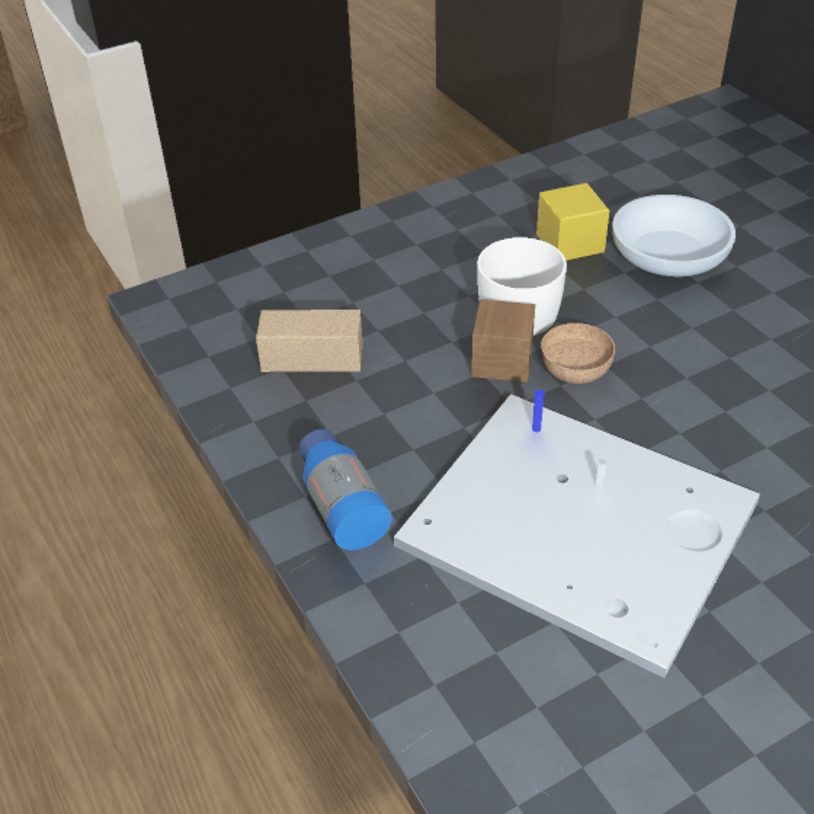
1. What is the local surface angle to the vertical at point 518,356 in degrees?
0 degrees
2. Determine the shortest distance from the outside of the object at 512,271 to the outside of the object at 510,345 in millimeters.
6mm
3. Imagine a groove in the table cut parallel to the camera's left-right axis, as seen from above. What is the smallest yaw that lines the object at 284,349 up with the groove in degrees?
1 degree
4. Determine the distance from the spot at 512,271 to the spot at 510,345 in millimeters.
127mm
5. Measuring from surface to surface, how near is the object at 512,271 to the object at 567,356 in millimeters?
15mm
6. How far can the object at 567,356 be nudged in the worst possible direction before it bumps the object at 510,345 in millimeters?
8mm
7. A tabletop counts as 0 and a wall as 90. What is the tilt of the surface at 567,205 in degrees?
0 degrees
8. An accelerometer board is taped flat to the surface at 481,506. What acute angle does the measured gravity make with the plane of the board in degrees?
90 degrees
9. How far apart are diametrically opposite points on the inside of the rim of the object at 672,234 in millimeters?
105mm
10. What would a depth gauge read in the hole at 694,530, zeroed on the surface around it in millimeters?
7mm
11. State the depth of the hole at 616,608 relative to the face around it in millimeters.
10mm
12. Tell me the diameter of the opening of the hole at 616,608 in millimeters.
16mm
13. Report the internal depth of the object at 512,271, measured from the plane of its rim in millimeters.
54mm
